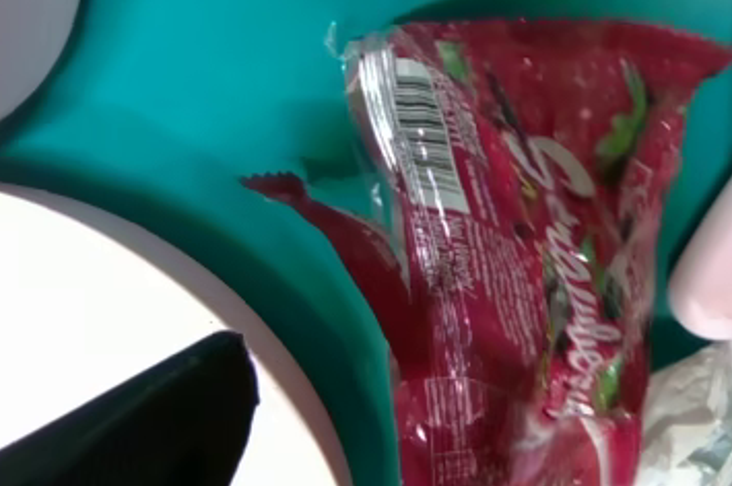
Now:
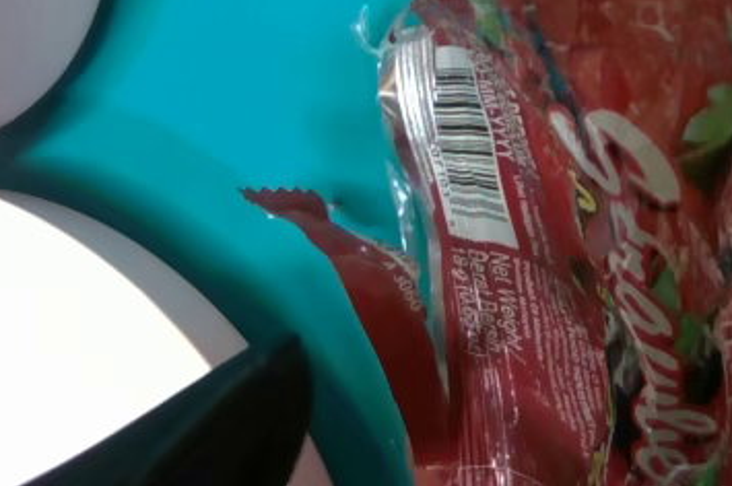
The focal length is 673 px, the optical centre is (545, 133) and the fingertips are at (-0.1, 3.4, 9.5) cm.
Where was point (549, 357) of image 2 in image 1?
[496, 293]
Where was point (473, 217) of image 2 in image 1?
[430, 189]
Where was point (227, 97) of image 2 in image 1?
[205, 94]
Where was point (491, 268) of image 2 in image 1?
[447, 228]
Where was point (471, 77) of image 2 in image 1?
[428, 85]
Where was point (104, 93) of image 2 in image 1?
[86, 92]
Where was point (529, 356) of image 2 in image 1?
[480, 293]
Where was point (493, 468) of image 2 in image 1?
[453, 378]
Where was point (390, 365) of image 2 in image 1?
[378, 311]
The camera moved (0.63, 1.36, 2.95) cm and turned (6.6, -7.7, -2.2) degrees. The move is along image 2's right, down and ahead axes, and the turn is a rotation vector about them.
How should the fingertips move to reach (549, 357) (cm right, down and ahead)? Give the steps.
Same point in image 1: (496, 293)
Lens distortion: small
With the camera's turn undone = (496, 293) rotated by (-6.6, 7.7, 2.2) degrees = (579, 377)
Shift in x = 579 - 549 = 30 px
Pixels from centre = 579 - 545 = 34 px
Depth = (focal length * move right - pixels from centre * move ahead) / shift = (673 * 0.63 - 34 * 2.95) / 30 = (423.99 - 100.3) / 30 = 323.69 / 30 = 10.8 cm
Right of the camera = (x - centre x) * depth / focal length = (549 - 545) * 10.8 / 673 = 0.1 cm
Down from the camera = (y - centre y) * depth / focal length = (357 - 133) * 10.8 / 673 = 3.6 cm
From the fingertips = (right, down, depth) - fingertips = (0.1, 3.6, 10.8) - (-0.1, 3.4, 9.5) = (0.2, 0.2, 1.3) cm
Is that point where the fingertips would close? maybe
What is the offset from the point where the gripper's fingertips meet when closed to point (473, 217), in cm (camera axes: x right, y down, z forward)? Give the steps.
Same point in image 1: (430, 189)
Lens distortion: small
With the camera's turn undone = (430, 189) rotated by (-6.6, 7.7, 2.2) degrees = (517, 264)
Shift in y = 264 - 217 = 47 px
Pixels from centre = 264 - 133 = 131 px
Depth = (focal length * move down - pixels from centre * move ahead) / shift = (673 * 1.36 - 131 * 2.95) / 47 = (915.28 - 386.45) / 47 = 528.83 / 47 = 11.3 cm
Right of the camera = (x - centre x) * depth / focal length = (473 - 545) * 11.3 / 673 = -1.2 cm
Down from the camera = (y - centre y) * depth / focal length = (217 - 133) * 11.3 / 673 = 1.4 cm
From the fingertips = (right, down, depth) - fingertips = (-1.2, 1.4, 11.3) - (-0.1, 3.4, 9.5) = (-1.1, -2.0, 1.8) cm
Is that point where the fingertips would close? no
